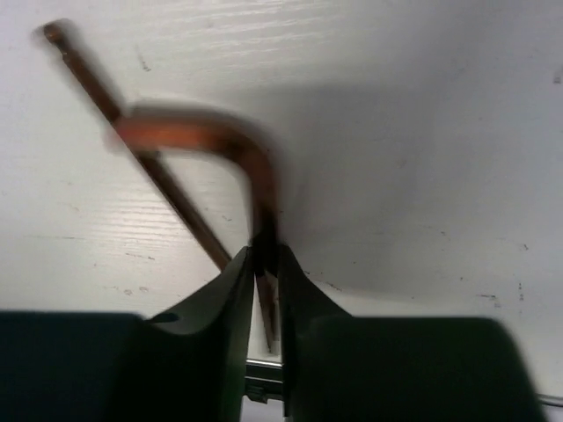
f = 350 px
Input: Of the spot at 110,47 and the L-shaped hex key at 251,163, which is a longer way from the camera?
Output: Looks like the L-shaped hex key at 251,163.
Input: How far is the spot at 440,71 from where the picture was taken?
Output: About 7.8 cm.
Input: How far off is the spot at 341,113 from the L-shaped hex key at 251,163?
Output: Roughly 3.3 cm.
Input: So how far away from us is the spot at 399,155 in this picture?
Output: 9.8 cm.
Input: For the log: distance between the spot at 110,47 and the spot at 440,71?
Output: Roughly 8.1 cm.
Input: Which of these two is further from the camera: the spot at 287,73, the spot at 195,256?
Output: The spot at 195,256, I'd say.
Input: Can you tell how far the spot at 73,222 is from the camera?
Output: Estimated at 15.7 cm.
